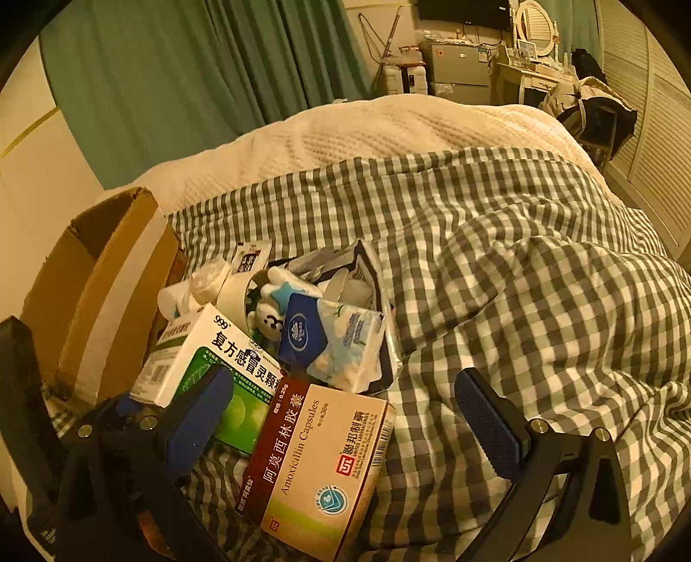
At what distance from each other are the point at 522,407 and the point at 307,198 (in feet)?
1.004

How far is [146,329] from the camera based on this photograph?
24.1cm

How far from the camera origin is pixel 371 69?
1.460 m

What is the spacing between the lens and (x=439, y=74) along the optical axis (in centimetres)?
117.6

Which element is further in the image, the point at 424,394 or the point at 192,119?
the point at 192,119

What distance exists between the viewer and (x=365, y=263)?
200 mm

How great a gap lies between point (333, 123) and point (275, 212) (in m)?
0.176

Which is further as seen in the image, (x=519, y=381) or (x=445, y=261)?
(x=445, y=261)

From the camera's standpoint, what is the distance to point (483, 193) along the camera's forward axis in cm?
26.5

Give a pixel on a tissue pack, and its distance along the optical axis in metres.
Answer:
(337,342), 0.159 metres

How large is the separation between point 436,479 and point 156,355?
0.640 ft

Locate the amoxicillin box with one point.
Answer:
(319, 467)

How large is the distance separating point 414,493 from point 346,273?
0.564ft

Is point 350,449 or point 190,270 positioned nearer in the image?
point 350,449

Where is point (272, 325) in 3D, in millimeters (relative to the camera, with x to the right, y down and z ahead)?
(-59, 29, 209)

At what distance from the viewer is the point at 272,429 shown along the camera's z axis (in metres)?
0.143

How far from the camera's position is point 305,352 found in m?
0.172

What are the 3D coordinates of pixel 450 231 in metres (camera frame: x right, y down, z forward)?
(0.102, -0.057, 0.241)

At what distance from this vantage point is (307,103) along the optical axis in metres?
1.770

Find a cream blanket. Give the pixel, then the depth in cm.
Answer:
[388,130], 31.3 cm
